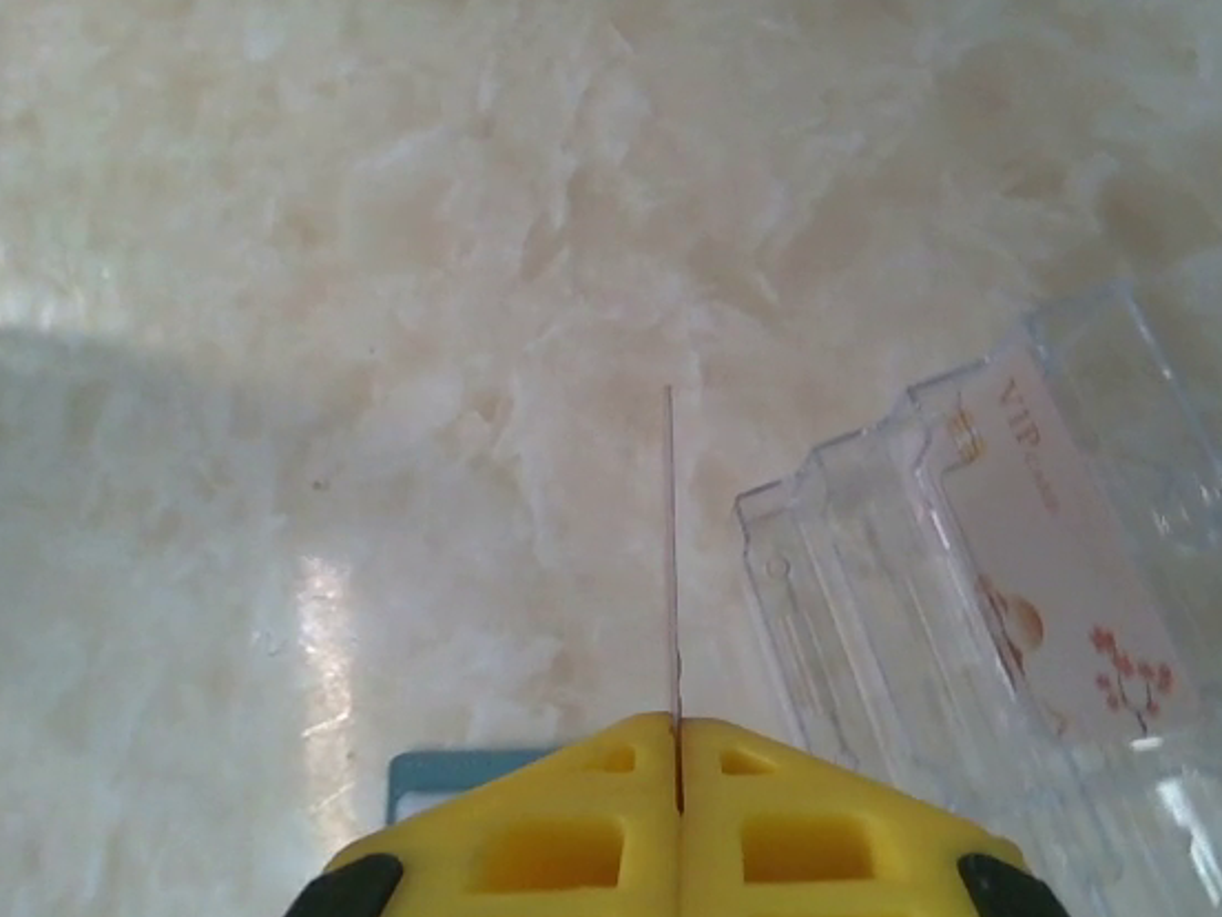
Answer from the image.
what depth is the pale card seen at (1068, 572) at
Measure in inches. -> 7.6 in
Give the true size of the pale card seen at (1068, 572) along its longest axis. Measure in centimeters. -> 8.5 cm
